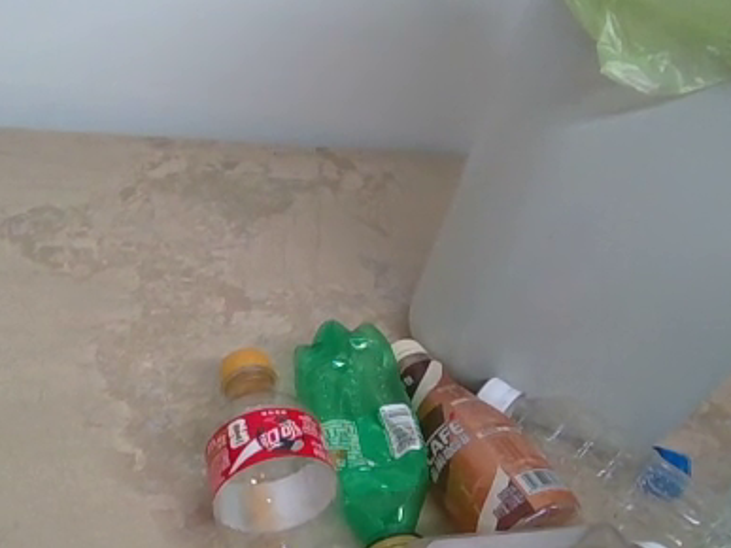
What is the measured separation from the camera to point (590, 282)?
0.42 meters

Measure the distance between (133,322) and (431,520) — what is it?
22.0 cm

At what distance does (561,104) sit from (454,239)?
118mm

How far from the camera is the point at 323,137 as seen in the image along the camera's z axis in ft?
2.52

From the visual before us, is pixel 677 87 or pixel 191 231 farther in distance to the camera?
pixel 191 231

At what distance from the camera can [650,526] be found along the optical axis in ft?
1.29

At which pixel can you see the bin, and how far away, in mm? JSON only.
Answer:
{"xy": [633, 250], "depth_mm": 403}

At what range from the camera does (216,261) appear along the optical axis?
0.54 meters

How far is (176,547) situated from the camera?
341 mm

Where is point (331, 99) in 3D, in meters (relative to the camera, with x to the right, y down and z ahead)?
(-0.035, -0.171, 0.744)

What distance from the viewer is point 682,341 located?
431 mm

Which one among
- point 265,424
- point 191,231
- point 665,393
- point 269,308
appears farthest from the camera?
point 191,231

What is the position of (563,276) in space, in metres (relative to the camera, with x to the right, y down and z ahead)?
(0.112, 0.002, 0.427)

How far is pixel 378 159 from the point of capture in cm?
77.9

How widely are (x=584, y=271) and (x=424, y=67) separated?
1.345 feet

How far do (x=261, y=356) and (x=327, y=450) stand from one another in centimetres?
8.0

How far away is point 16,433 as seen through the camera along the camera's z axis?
1.190 ft

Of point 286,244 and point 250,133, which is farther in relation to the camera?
point 250,133
